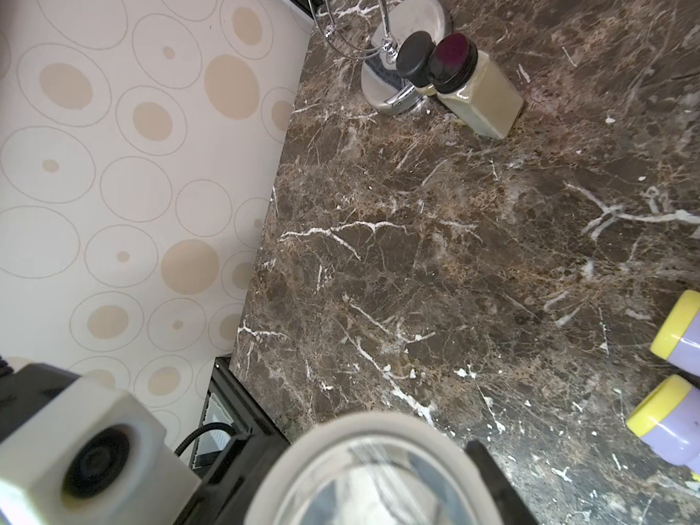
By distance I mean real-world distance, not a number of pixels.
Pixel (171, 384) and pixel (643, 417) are 76.7 cm apart.
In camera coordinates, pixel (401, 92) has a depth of 44.8 cm.
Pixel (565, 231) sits 29.1 cm from the camera.
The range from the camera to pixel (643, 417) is 20.1 cm.
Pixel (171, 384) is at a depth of 72.2 cm.
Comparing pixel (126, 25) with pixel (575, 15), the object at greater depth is pixel (126, 25).
